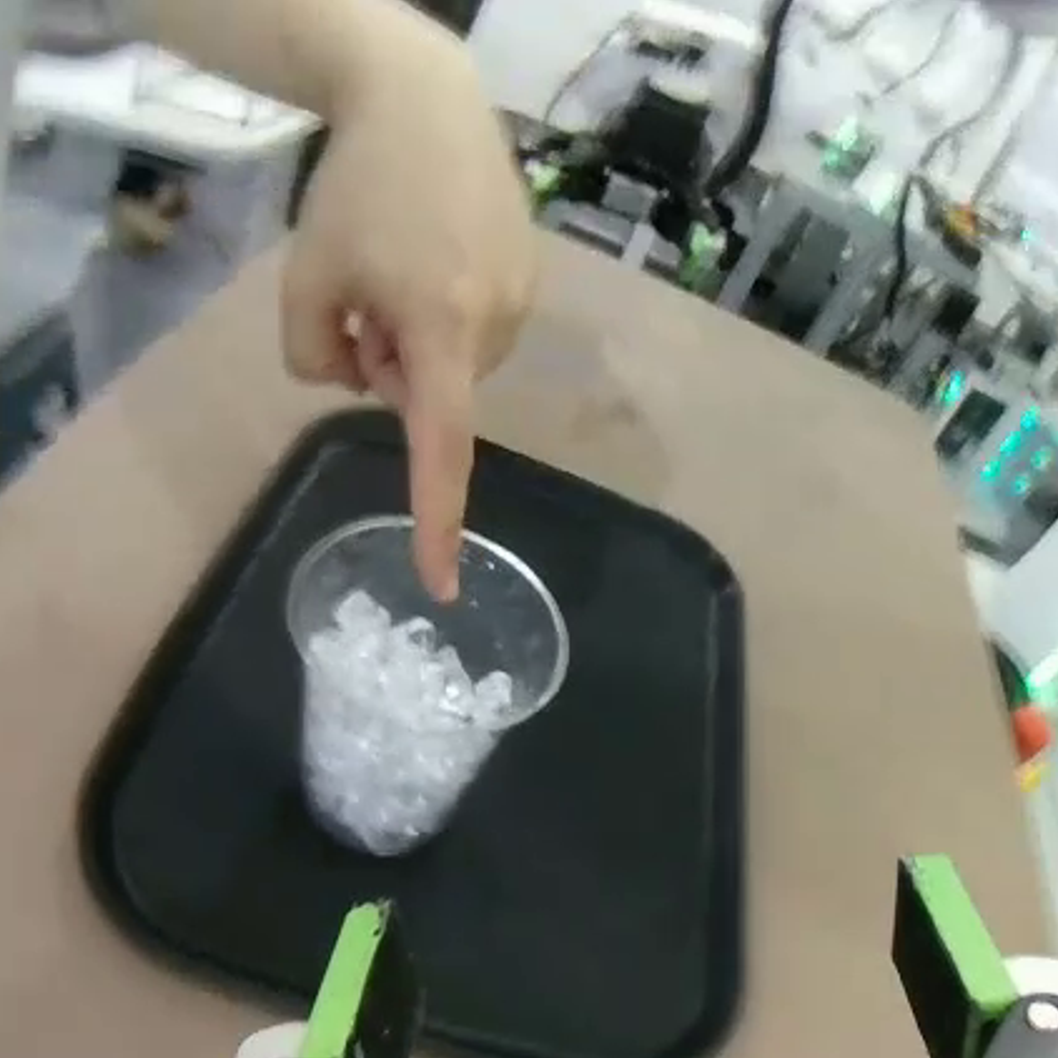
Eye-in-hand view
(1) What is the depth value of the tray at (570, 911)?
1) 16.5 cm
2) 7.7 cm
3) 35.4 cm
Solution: 3
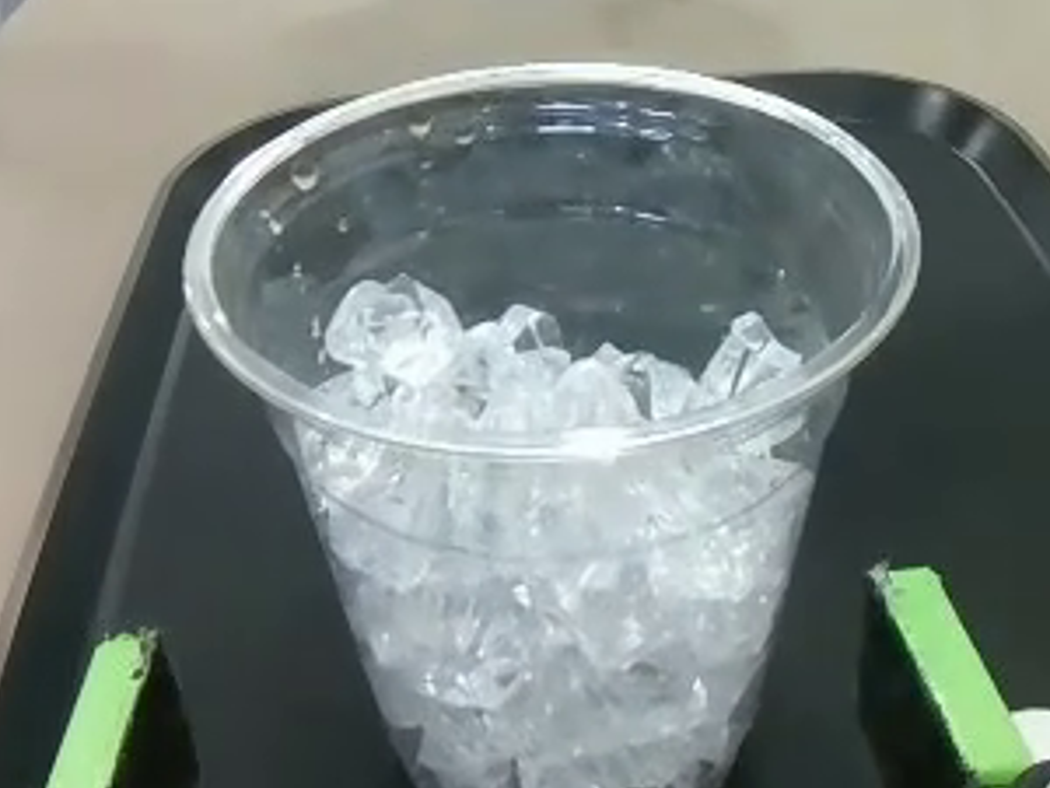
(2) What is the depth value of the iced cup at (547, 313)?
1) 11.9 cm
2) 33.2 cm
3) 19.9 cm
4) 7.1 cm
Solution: 3
